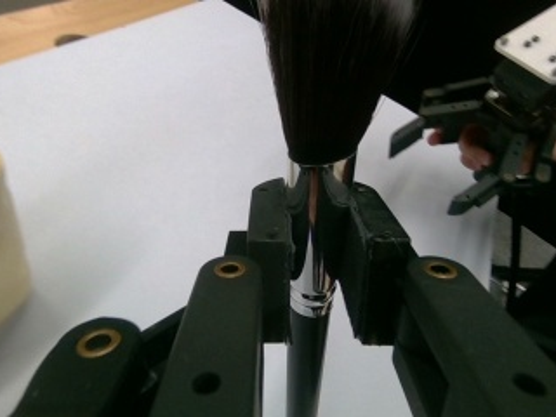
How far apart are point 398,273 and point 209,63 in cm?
44.3

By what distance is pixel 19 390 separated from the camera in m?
0.200

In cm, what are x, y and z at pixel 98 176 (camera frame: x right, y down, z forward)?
(-14.7, -2.6, 30.4)

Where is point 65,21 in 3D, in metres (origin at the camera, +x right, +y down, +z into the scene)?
(-0.262, -0.230, 0.458)

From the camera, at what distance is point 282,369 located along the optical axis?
0.256 m

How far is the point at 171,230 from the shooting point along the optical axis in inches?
11.62

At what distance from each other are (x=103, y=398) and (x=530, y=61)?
1.091 ft

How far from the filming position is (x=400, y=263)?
0.080 metres

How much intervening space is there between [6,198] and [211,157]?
21.0 cm

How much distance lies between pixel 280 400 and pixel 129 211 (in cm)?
17.8

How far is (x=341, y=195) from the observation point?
91mm

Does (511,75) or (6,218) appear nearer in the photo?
(6,218)

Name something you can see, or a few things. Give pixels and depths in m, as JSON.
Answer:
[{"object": "ferrule", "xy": [311, 261], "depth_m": 0.097}]

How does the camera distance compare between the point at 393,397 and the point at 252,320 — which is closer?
the point at 252,320

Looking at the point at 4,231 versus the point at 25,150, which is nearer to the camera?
the point at 4,231

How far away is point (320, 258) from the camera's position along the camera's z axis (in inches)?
3.81

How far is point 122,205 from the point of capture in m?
0.295

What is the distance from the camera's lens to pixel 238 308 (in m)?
0.064
